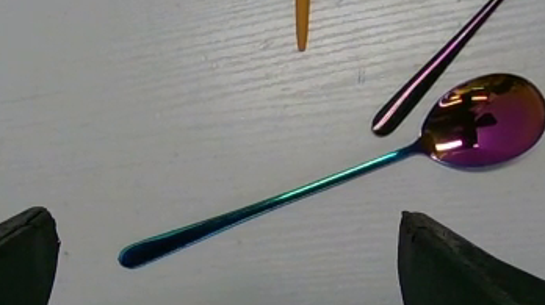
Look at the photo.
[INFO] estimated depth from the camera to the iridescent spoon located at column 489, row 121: 26.6 cm
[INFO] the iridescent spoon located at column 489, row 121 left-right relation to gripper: Right
